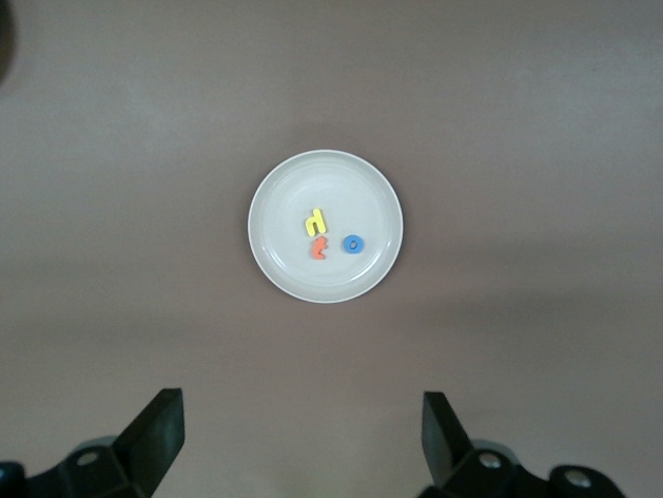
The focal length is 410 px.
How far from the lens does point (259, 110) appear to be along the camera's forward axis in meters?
0.52

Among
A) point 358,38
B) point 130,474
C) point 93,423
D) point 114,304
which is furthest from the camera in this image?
point 93,423

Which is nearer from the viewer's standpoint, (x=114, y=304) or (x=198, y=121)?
(x=198, y=121)

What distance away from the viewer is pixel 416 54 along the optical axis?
50.1 cm

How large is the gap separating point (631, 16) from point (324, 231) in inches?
17.82

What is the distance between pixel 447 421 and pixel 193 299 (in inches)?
19.97

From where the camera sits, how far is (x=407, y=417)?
0.60 metres

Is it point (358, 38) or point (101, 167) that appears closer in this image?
point (358, 38)

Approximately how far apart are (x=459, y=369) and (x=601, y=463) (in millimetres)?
273

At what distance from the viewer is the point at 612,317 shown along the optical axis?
563 millimetres

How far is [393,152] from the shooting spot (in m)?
0.53

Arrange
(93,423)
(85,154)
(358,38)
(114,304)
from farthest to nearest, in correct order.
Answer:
1. (93,423)
2. (114,304)
3. (85,154)
4. (358,38)

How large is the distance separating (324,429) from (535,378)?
0.32 meters

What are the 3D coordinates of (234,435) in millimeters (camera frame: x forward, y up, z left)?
(618, -284, 148)

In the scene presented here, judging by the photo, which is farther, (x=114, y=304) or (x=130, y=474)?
(x=114, y=304)

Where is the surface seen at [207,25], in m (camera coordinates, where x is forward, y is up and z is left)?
(0.501, 0.274, 0.153)

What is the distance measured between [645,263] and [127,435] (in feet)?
2.13

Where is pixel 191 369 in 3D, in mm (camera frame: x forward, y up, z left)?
(598, -178, 206)

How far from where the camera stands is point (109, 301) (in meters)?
0.58

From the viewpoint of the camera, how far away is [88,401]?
61.4cm

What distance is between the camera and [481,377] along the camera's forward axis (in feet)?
1.93

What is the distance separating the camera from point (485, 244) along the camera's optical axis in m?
0.55

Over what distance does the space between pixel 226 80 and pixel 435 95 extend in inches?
10.40
